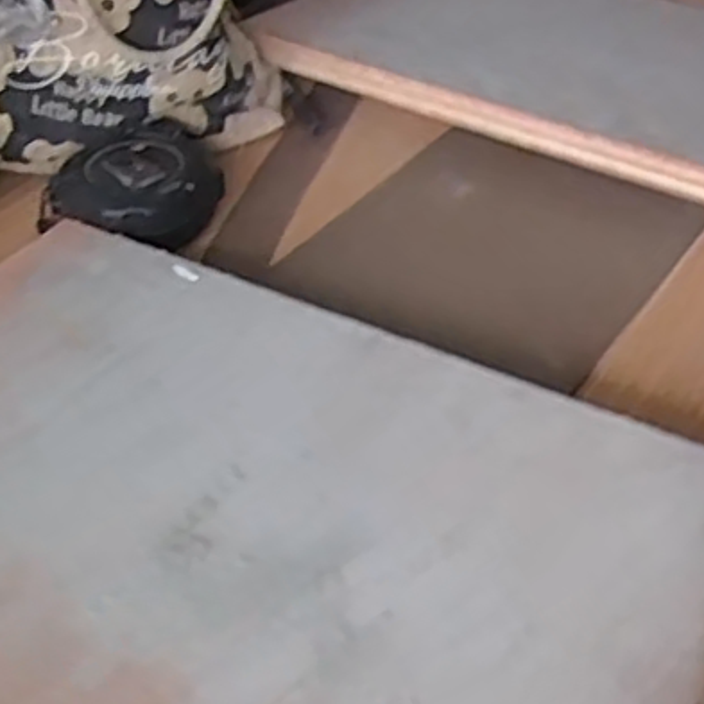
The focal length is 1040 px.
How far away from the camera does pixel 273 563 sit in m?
0.381

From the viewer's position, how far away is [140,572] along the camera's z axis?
0.380 metres

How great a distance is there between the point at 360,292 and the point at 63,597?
0.700 feet

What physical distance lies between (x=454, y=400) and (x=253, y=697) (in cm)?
15.0

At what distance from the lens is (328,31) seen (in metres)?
0.669

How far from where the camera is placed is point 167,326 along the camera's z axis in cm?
48.4

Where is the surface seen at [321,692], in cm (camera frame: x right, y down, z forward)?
(-1.0, 10.7, 34.2)

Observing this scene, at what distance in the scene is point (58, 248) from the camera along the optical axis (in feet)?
1.763

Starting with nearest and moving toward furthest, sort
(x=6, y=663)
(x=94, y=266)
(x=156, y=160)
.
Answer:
(x=6, y=663) → (x=94, y=266) → (x=156, y=160)

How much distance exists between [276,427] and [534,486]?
0.105m

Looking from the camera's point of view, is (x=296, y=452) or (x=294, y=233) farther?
(x=294, y=233)

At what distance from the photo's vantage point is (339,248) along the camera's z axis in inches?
22.02

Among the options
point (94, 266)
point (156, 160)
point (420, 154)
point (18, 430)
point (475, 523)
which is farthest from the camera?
point (420, 154)

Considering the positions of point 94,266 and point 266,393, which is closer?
point 266,393

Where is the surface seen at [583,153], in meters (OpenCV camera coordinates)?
(0.131, -0.113, 0.587)

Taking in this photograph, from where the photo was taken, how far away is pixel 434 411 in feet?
1.423

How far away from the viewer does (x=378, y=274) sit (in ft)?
1.747

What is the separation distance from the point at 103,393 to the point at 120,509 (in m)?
0.069

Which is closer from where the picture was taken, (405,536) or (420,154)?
(405,536)

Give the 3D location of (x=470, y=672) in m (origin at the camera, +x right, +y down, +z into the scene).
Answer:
(0.037, 0.101, 0.345)

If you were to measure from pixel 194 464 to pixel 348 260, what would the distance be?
0.552ft

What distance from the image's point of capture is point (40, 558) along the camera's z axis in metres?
0.386

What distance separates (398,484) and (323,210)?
0.234 metres
